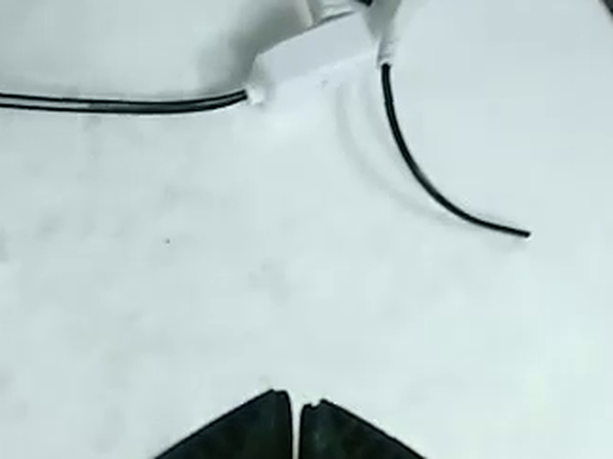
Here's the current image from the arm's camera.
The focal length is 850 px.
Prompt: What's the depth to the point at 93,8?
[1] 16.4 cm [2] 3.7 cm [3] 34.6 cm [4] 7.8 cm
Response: [3] 34.6 cm

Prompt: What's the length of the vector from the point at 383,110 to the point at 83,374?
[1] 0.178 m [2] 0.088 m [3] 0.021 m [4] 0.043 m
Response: [1] 0.178 m

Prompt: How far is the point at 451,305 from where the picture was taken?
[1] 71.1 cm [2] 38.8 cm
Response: [2] 38.8 cm

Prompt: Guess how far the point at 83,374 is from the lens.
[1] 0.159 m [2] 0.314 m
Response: [2] 0.314 m

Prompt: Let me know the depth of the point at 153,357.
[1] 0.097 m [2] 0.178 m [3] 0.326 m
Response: [3] 0.326 m

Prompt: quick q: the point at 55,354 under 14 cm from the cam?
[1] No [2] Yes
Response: [1] No

